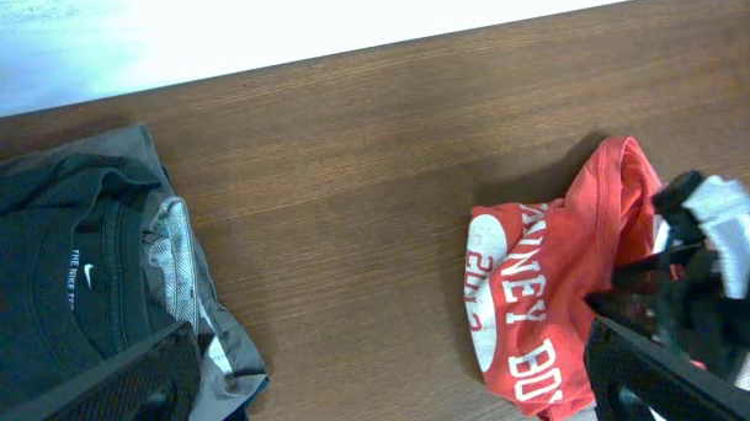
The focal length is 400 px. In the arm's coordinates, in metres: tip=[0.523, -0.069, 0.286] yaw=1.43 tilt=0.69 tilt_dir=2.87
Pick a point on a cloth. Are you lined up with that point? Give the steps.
Cloth: at (548, 248)
Where the gripper would land, going straight down: (359, 303)
Gap right in the image ≈ 0.170 m
Gap up in the image ≈ 0.052 m
Image right, in the arm's axes = (cos(yaw), sin(yaw)) = (cos(1.43), sin(1.43)) = (0.140, 0.990)
Image up, in the arm's axes = (-sin(yaw), cos(yaw)) = (-0.990, 0.140)
Move = gap right × image right + gap up × image up = 0.170 × (0.140, 0.990) + 0.052 × (-0.990, 0.140) = (-0.028, 0.176) m
New position = tip + move = (0.523, -0.069) + (-0.028, 0.176) = (0.495, 0.107) m
Distance to move = √((-0.028)² + 0.176²) = 0.178 m
Lined up (within 0.02 m)? 0.178 ≥ 0.02, so no
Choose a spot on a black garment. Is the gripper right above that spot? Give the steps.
Black garment: at (80, 310)
Where the gripper would land, going straight down: (359, 303)
Gap right in the image ≈ -0.203 m
Gap up in the image ≈ -0.006 m
Image right, in the arm's axes = (cos(yaw), sin(yaw)) = (cos(1.43), sin(1.43)) = (0.140, 0.990)
Image up, in the arm's axes = (-sin(yaw), cos(yaw)) = (-0.990, 0.140)
Move = gap right × image right + gap up × image up = -0.203 × (0.140, 0.990) + (-0.006) × (-0.990, 0.140) = (-0.022, -0.202) m
New position = tip + move = (0.523, -0.069) + (-0.022, -0.202) = (0.501, -0.271) m
Distance to move = √((-0.022)² + (-0.202)²) = 0.203 m
Lined up (within 0.02 m)? 0.203 ≥ 0.02, so no
